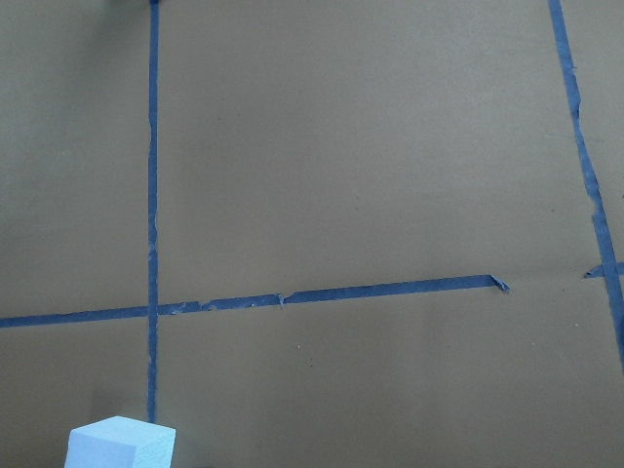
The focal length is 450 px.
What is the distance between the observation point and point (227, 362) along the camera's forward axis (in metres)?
0.40

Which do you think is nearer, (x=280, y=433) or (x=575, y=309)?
(x=575, y=309)

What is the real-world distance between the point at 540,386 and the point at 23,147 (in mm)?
563

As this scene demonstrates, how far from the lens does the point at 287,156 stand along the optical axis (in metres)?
0.43

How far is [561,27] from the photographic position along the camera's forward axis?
0.40 metres

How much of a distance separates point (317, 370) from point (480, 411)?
0.437ft

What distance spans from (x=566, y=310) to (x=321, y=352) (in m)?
0.20

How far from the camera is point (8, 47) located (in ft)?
1.76

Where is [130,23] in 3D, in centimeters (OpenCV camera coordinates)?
(-20.5, -23.4, 50.5)

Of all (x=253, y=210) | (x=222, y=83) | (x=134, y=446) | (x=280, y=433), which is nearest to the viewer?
(x=134, y=446)

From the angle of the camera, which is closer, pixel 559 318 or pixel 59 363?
pixel 559 318

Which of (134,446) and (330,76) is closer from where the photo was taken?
(134,446)

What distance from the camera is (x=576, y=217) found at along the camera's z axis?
367 mm

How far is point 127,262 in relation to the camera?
0.45 metres

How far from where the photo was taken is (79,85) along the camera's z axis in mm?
503

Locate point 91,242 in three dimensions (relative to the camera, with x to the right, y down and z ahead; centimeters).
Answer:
(-22.6, 1.0, 45.8)

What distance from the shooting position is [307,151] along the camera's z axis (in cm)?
42.8

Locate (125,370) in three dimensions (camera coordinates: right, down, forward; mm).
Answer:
(-176, 130, 422)

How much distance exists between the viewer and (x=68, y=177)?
1.575 ft

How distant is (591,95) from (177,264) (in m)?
0.40

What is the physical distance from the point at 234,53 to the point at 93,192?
20.7 cm

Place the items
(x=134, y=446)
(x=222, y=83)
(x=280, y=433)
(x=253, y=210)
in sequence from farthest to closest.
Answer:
(x=222, y=83)
(x=253, y=210)
(x=280, y=433)
(x=134, y=446)

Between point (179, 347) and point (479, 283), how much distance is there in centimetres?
27.1
